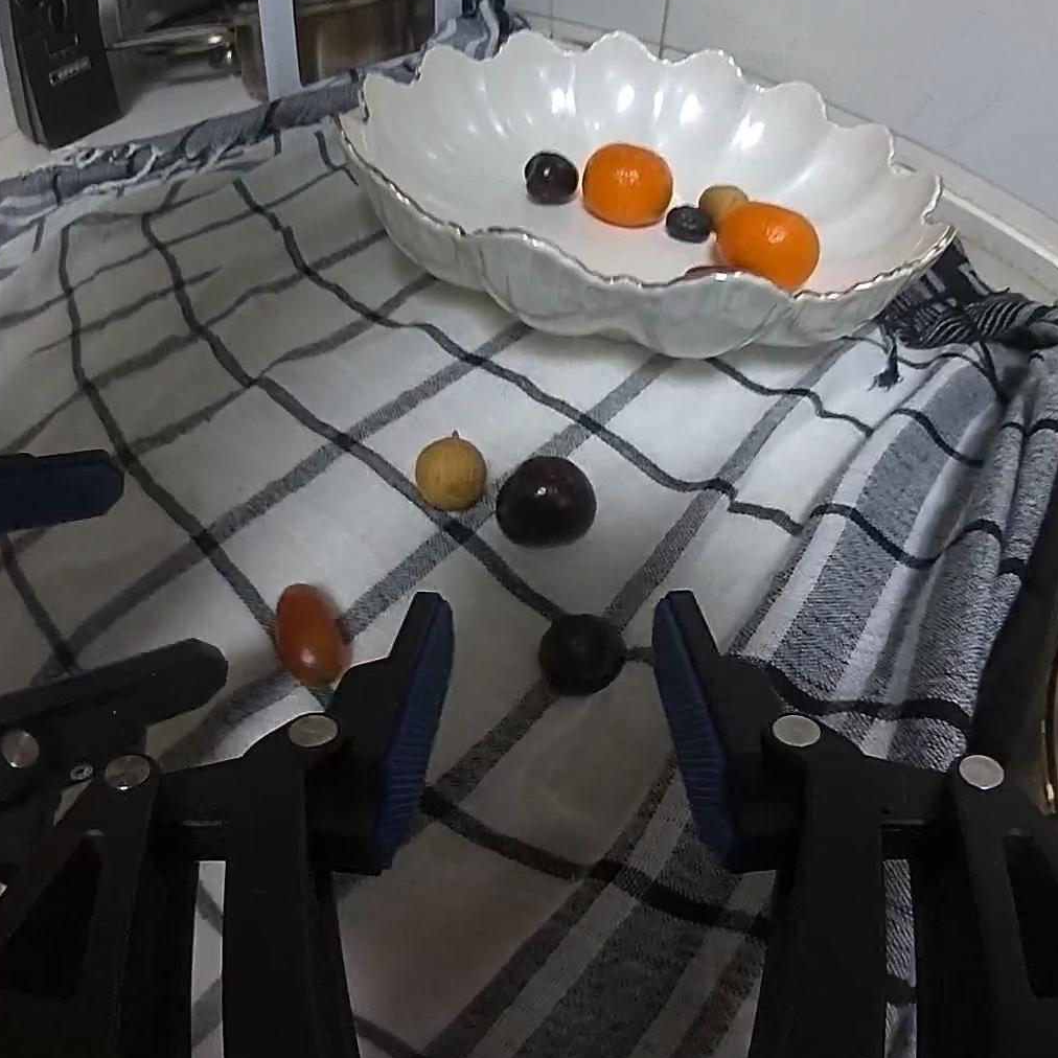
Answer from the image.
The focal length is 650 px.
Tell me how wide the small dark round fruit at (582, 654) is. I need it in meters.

The small dark round fruit at (582, 654): about 0.023 m.

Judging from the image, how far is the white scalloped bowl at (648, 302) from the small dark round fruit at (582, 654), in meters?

~0.102 m

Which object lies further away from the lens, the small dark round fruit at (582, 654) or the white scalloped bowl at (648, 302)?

The more distant is the white scalloped bowl.

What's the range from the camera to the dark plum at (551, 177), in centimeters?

That's 30.3 cm.

